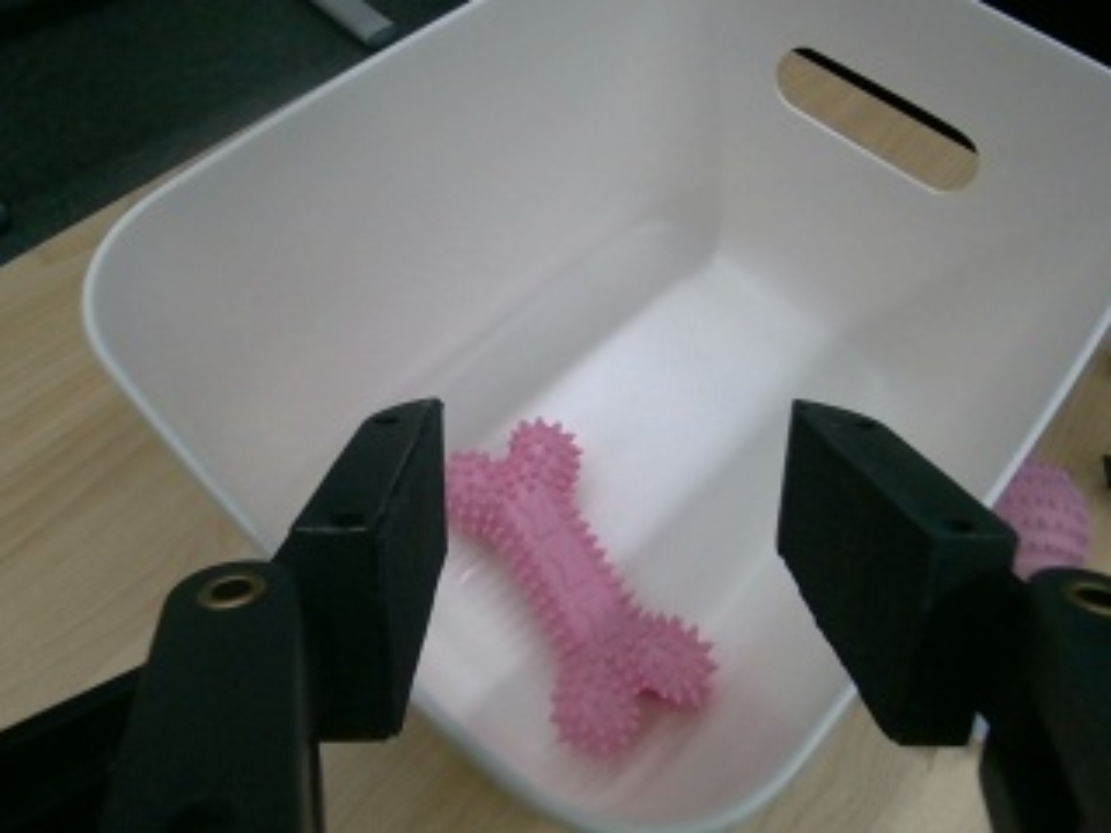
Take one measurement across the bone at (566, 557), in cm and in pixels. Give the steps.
Physical span ≈ 10.8 cm
Endpoints: (507, 440), (648, 719)
Span in the image = √((648 − 507)² + (719 − 440)²) = 313 px
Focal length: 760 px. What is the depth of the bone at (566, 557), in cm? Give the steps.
Depth = focal length × physical span / span in the image = 760 × 10.8 / 313 = 26.2 cm
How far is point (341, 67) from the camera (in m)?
1.40
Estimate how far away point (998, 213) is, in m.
0.27
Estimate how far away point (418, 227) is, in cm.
25.9
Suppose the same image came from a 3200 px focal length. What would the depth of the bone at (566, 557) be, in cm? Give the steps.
Depth = focal length × physical span / span in the image = 3200 × 10.8 / 313 = 110.4 cm
